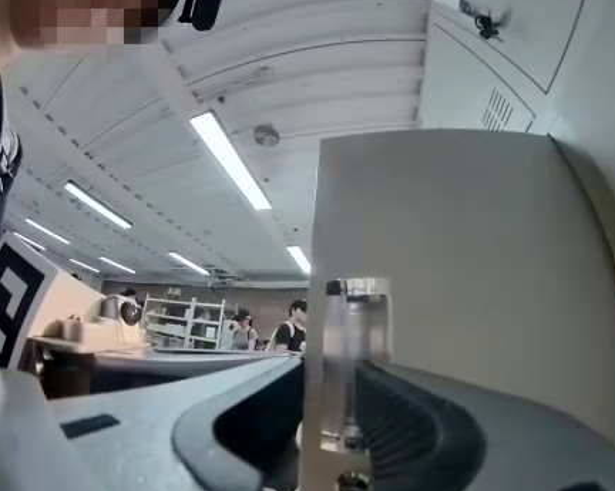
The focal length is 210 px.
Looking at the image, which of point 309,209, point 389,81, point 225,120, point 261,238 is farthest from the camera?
point 261,238

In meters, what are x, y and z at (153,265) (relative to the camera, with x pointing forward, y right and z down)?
(4.910, -3.924, 0.464)

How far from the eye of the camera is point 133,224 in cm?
340.9

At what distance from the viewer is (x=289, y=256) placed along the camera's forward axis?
4.394 m

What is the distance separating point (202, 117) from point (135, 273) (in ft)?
18.252

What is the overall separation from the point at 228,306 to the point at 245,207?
2.791 metres

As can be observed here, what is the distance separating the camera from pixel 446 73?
34.1cm

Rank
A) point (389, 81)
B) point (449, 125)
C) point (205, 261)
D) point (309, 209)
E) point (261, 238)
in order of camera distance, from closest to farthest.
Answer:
point (449, 125), point (389, 81), point (309, 209), point (261, 238), point (205, 261)

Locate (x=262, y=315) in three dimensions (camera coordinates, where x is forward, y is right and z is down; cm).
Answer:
(460.8, -101.0, 153.4)

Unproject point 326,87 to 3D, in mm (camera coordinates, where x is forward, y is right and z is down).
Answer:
(1444, 122, -1212)

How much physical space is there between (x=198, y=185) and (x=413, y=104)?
8.256ft

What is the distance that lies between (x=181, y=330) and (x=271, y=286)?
7.905 ft

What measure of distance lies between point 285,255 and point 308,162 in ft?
8.130

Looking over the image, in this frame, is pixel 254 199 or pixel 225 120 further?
pixel 254 199

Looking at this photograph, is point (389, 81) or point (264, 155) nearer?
point (389, 81)

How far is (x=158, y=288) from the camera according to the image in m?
5.107

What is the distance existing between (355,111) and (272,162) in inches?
39.19

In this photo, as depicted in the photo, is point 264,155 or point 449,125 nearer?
point 449,125

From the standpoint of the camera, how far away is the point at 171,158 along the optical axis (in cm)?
216.0

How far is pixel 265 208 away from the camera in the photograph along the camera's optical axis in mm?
2333

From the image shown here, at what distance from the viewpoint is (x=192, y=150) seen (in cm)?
206.4

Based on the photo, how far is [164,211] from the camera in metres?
3.096

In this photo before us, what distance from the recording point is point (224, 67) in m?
1.316
